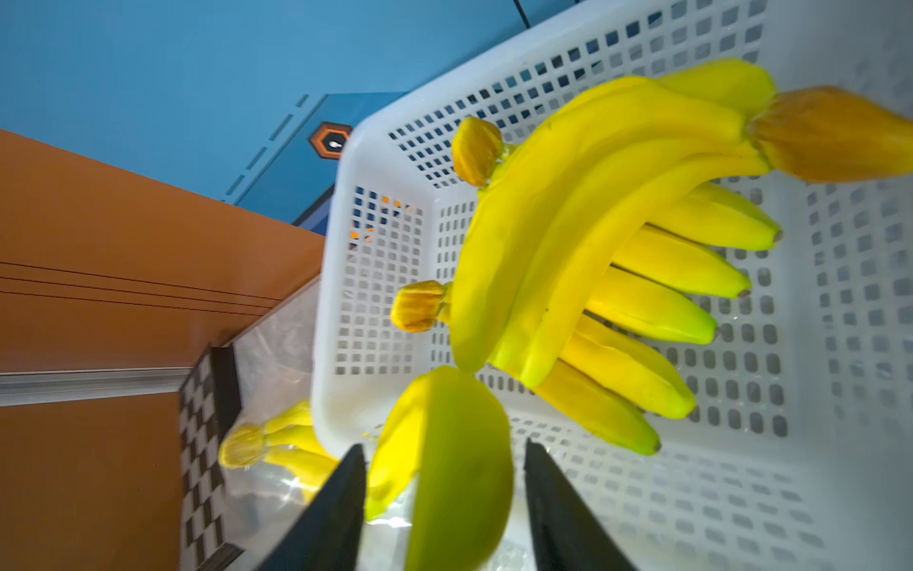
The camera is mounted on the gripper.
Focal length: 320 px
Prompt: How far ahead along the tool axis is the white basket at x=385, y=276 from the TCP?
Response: ~22.3 cm

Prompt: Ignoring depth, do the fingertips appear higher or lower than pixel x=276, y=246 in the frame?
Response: Lower

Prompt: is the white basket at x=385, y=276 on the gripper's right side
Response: No

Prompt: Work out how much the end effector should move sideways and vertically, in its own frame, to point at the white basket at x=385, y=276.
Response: 6.3 cm left, 5.2 cm down

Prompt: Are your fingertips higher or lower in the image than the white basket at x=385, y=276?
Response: Lower

